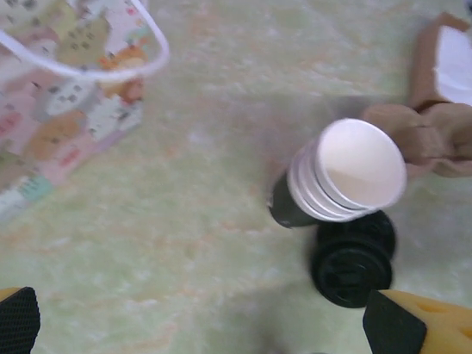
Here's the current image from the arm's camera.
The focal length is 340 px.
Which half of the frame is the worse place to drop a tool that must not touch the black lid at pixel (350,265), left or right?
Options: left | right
right

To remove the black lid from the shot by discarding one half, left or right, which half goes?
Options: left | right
right

